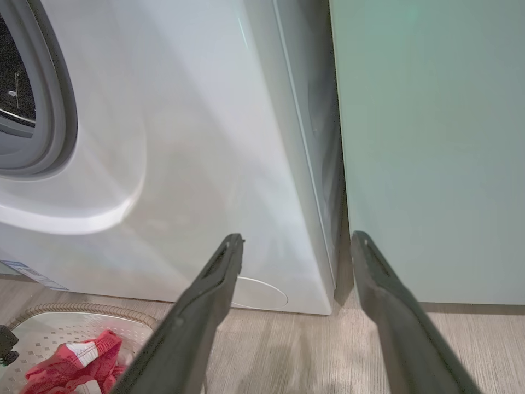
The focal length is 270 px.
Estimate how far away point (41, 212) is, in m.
0.330
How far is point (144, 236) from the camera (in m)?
0.296
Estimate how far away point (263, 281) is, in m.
0.336
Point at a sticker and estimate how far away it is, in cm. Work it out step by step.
Position in the image: (13, 264)
Endpoints: (7, 260), (63, 290)
Apparent span = sqrt((63 - 7)^2 + (290 - 260)^2) = 64 px
Actual span ≈ 11.1 cm
Distance = focal length * actual span / apparent span = 270 * 11.1 / 64 = 46.8 cm
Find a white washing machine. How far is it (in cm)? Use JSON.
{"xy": [143, 140], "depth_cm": 18.9}
